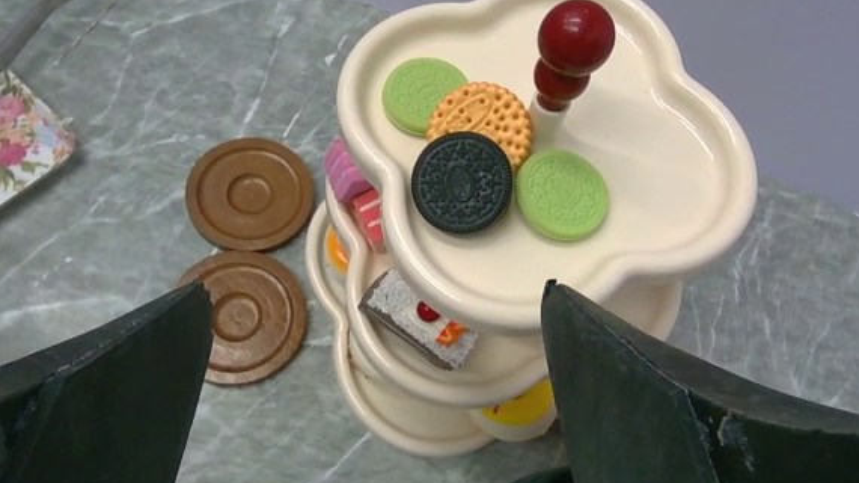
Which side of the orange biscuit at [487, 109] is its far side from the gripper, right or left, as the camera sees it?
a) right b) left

a) right

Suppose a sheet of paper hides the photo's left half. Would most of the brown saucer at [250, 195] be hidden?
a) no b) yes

b) yes

